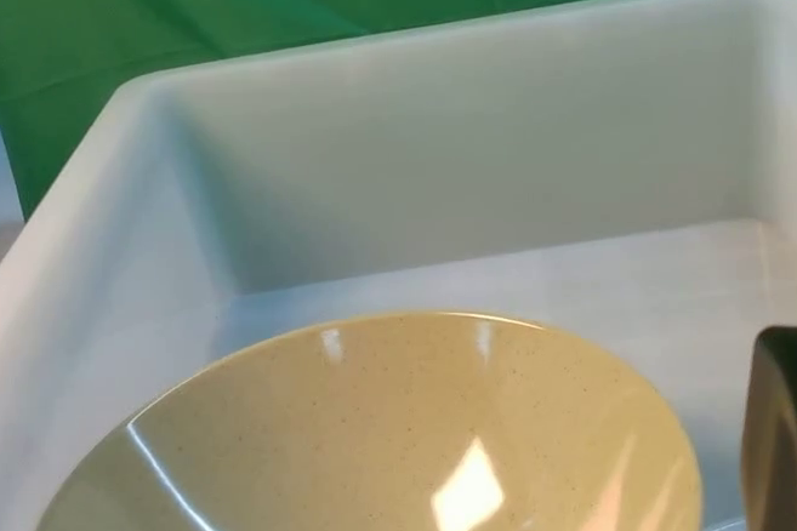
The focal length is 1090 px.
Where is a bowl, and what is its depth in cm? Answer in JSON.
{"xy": [406, 432], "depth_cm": 45.3}
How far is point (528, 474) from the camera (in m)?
0.427
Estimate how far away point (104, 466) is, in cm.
40.6
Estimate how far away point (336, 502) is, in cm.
43.8
